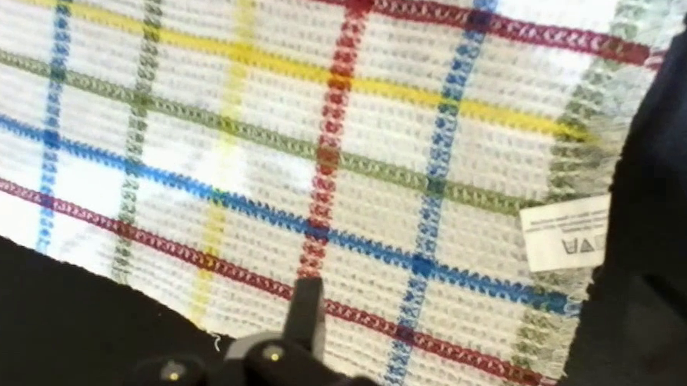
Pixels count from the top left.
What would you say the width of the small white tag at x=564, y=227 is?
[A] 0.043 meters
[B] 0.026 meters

B

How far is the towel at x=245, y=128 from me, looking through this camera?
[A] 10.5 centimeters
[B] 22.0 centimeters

B

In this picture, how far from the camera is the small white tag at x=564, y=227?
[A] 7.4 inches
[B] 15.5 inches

A

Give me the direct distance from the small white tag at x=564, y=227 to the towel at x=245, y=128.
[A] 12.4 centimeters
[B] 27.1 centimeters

A

